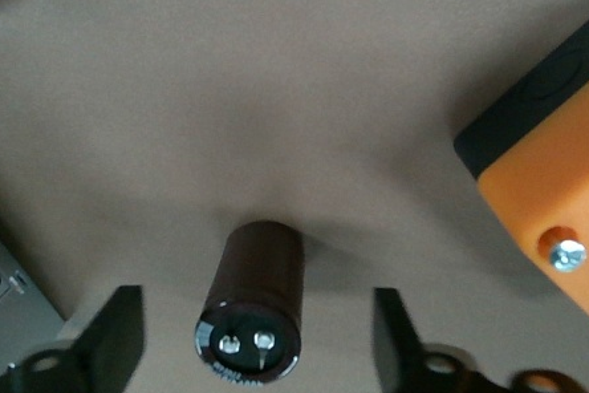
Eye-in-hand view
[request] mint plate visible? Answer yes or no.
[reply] no
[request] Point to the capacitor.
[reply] x=250, y=302
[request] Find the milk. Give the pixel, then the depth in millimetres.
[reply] not in view
